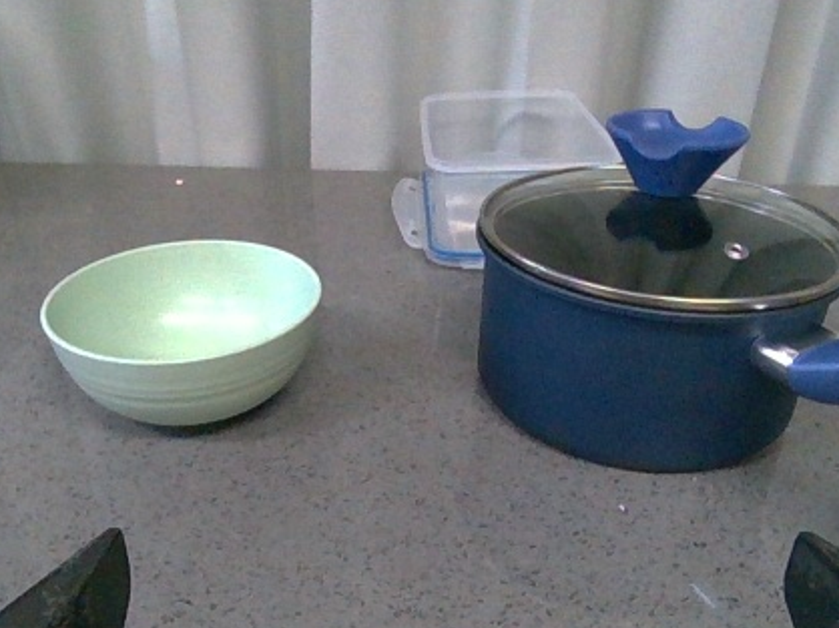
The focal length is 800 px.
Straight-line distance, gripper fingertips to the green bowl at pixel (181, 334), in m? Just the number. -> 0.37
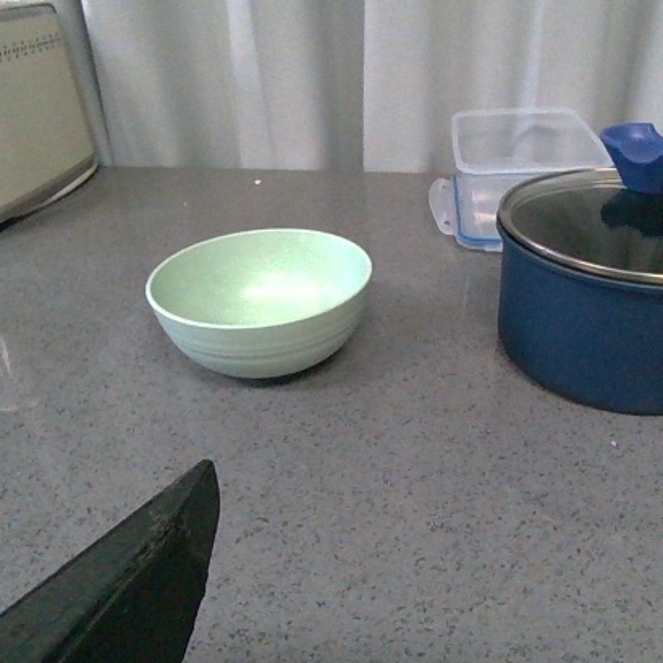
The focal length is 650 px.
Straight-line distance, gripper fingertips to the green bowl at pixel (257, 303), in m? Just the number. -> 0.37
